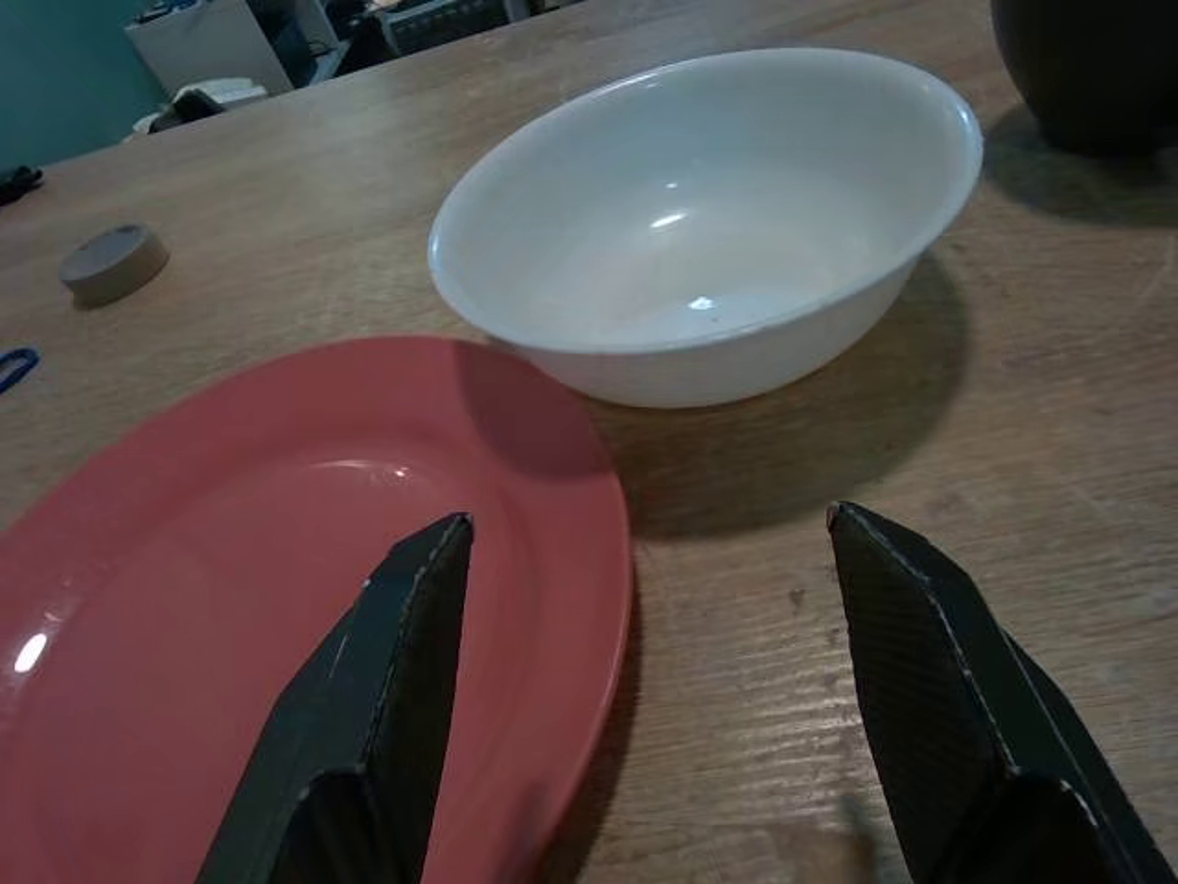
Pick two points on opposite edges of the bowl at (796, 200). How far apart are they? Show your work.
Actual span ≈ 14.1 cm
Edge pixels: (461, 313), (979, 140)
Apparent span = √((979 − 461)² + (313 − 140)²) = 546 px
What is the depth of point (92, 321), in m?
0.385
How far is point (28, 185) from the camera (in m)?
0.577
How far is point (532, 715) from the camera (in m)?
0.159
